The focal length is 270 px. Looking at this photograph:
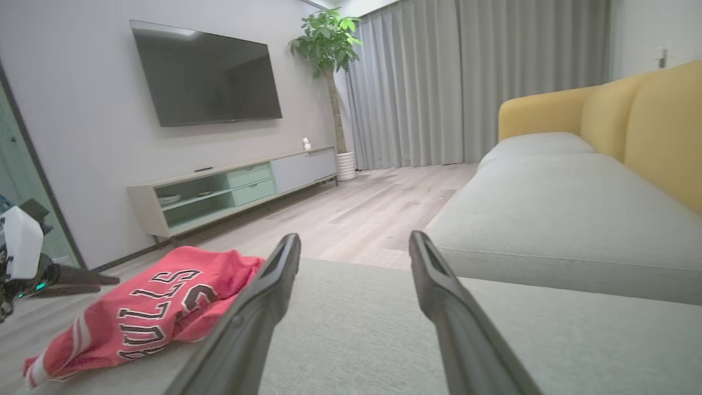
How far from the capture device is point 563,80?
278.3 cm

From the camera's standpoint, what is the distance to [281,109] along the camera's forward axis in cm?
304.7

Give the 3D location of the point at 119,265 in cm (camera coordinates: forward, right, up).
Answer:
(183.0, -160.6, -32.3)

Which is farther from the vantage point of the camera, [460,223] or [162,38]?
[162,38]

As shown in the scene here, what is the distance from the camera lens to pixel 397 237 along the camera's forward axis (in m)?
1.552

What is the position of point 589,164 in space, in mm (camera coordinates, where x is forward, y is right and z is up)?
(1000, 907, 209)

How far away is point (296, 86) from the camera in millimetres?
3222

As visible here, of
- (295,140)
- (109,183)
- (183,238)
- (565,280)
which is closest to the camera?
(565,280)

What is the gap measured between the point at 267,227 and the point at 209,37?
5.540 ft

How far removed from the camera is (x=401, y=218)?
6.038 feet

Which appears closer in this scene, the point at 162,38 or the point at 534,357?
the point at 534,357

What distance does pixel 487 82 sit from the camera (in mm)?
3145

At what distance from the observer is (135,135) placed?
1903 millimetres

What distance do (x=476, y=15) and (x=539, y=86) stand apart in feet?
3.534

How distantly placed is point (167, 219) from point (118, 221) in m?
0.330

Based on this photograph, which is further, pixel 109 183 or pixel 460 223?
pixel 109 183

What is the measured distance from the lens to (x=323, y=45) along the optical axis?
312.6cm

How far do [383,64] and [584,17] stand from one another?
7.280ft

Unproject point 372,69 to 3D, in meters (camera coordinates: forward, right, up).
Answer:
(3.808, 0.300, 2.122)

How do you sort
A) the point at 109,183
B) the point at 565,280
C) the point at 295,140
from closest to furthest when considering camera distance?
the point at 565,280 → the point at 109,183 → the point at 295,140

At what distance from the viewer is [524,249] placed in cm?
52.1

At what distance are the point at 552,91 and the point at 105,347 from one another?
387.4cm

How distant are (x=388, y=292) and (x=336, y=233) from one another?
138.6 cm
